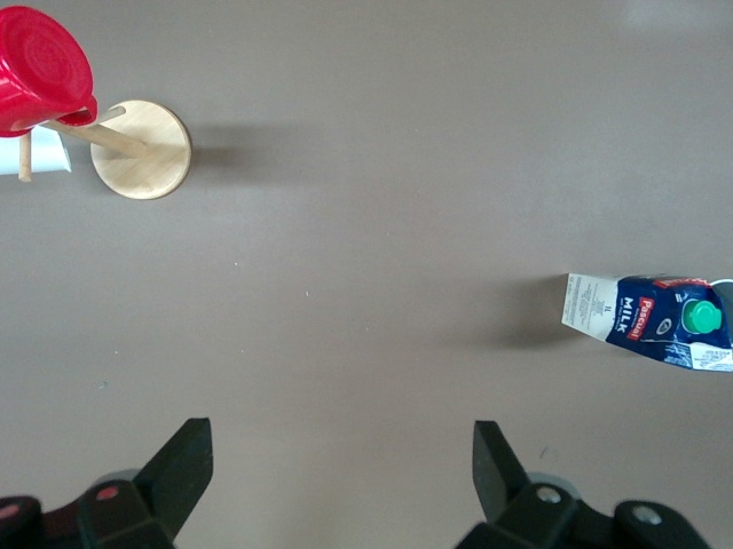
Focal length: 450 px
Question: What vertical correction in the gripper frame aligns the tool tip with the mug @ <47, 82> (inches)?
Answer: 7.2 inches up

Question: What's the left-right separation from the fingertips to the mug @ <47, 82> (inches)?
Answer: 8.1 inches to the left

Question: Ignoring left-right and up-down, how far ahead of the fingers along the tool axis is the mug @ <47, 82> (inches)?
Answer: 5.8 inches

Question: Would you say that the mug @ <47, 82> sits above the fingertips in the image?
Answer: yes

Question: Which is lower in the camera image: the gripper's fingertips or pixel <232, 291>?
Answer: the gripper's fingertips

